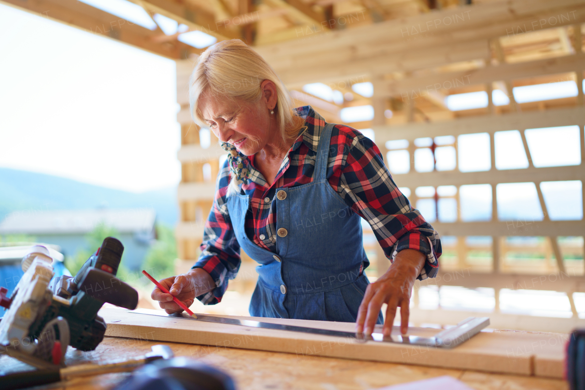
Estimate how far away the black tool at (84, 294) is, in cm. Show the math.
Edges: (31, 336), (122, 244)
Physical size across the view ≈ 28.7 cm
Size in the image = √((122 - 31)² + (336 - 244)²) = 129 px
Focal length ≈ 430 px
Distance = focal length · physical size / size in the image = 430 · 28.7 / 129 = 95.7 cm
